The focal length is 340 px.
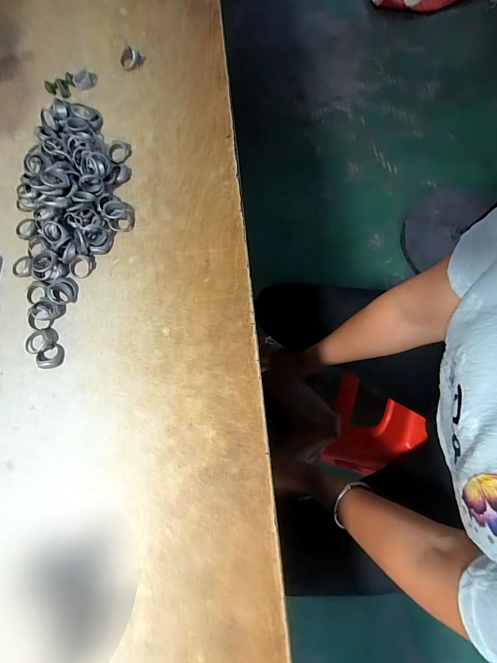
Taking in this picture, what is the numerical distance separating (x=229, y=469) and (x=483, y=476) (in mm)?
185

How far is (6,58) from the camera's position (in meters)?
0.407

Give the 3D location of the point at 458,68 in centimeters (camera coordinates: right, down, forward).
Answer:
(87.7, -109.7, 140.4)

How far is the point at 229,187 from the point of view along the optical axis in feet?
1.176

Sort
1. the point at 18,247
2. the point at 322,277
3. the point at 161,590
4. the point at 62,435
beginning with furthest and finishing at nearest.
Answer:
1. the point at 322,277
2. the point at 18,247
3. the point at 62,435
4. the point at 161,590

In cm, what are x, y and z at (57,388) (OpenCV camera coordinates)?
(-17.2, 5.1, 30.4)

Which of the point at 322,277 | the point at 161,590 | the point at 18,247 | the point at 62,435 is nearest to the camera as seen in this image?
the point at 161,590

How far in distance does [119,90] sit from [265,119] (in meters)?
1.263

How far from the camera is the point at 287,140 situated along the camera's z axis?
1.431 meters

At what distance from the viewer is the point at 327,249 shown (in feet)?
4.018

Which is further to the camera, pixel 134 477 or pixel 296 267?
pixel 296 267

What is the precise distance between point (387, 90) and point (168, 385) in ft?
5.427

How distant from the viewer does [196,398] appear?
301 millimetres

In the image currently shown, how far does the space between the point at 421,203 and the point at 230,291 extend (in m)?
1.138

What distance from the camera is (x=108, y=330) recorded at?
31.6 centimetres

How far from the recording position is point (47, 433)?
0.294 m

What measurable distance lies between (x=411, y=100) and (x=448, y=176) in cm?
39.2

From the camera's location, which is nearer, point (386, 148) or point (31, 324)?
point (31, 324)

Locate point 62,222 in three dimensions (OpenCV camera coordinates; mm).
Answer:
(-185, -108, 335)

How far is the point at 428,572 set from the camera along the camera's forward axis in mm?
305

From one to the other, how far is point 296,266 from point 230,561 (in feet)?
3.402

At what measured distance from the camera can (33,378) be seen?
0.308m

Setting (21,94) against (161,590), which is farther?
(21,94)
